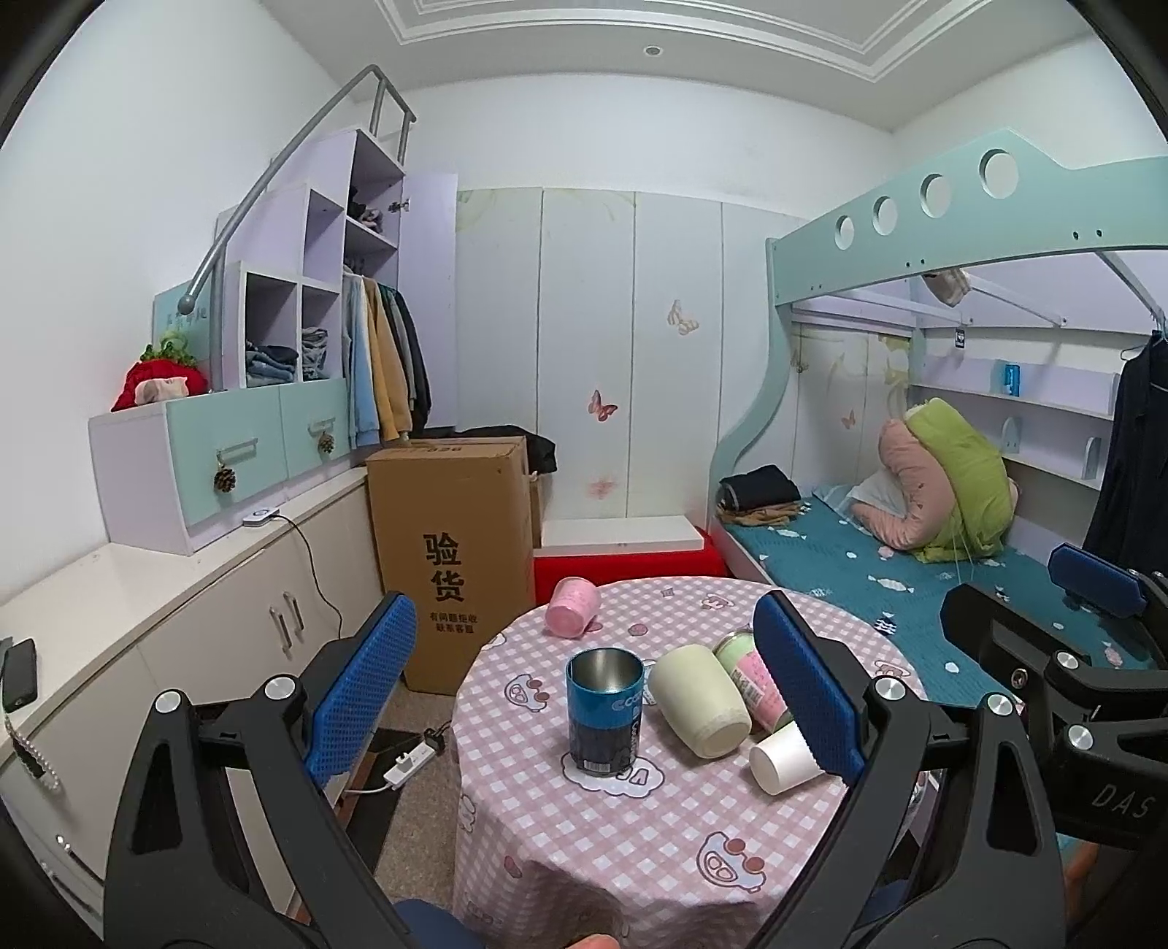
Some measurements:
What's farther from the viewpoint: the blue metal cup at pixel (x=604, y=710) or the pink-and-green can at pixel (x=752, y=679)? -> The pink-and-green can, it's more distant.
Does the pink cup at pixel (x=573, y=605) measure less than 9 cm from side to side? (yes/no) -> Yes.
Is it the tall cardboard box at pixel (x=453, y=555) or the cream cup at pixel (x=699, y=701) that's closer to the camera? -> I'd say the cream cup.
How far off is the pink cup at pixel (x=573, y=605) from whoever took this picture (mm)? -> I'd say 571 mm.
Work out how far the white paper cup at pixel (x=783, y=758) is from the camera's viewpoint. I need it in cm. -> That's 28.9 cm.
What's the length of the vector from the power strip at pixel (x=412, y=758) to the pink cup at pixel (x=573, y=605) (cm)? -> Straight line: 92.4 cm.
